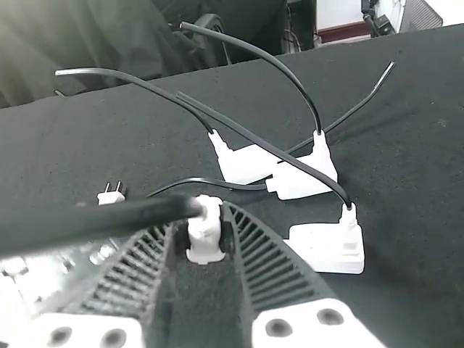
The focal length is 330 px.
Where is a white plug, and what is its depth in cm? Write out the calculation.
Position in the image: (203, 230)
Edges: (188, 229), (220, 229)
Apparent size = 220 - 188 = 32 px
True size: about 1.2 cm
Depth = focal length * true size / apparent size = 330 * 1.2 / 32 = 12.4 cm
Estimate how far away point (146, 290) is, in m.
0.087
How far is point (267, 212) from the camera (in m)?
0.269
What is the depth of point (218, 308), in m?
0.230
